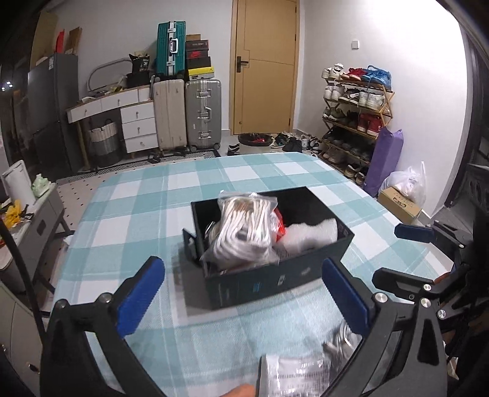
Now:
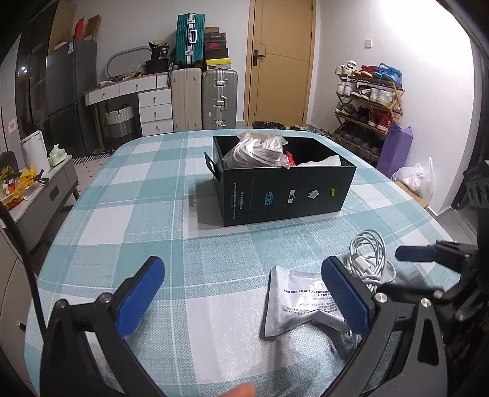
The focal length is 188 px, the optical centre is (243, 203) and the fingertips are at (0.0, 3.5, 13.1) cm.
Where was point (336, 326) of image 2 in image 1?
out of view
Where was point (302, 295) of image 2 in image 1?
[290, 378]
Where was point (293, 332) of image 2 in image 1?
out of view
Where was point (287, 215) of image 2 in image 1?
[277, 291]
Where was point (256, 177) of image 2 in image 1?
[242, 276]
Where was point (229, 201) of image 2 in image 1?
[214, 296]
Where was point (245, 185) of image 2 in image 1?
[230, 283]
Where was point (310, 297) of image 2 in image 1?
[298, 380]
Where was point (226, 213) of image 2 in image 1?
[213, 301]
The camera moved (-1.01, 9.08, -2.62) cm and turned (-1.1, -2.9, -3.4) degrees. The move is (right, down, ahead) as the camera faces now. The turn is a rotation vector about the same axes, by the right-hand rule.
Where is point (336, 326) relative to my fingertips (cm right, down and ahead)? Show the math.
In image 1: out of view, so can't triangulate
Estimated depth ≈ 11.1 cm
Right of the camera ≈ 7.3 cm
Down from the camera ≈ 9.8 cm
Offset = (right, down, depth) - fingertips = (7.3, 9.8, 11.1) - (0.0, 3.5, 13.1) = (7.3, 6.3, -2.0) cm
Between the fingers? no
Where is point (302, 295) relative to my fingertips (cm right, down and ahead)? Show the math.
In image 1: (290, 378)
Lens distortion: too large to triangulate
Estimated depth ≈ 14.4 cm
Right of the camera ≈ 5.1 cm
Down from the camera ≈ 8.1 cm
Offset = (right, down, depth) - fingertips = (5.1, 8.1, 14.4) - (0.0, 3.5, 13.1) = (5.1, 4.6, 1.3) cm
Between the fingers? no
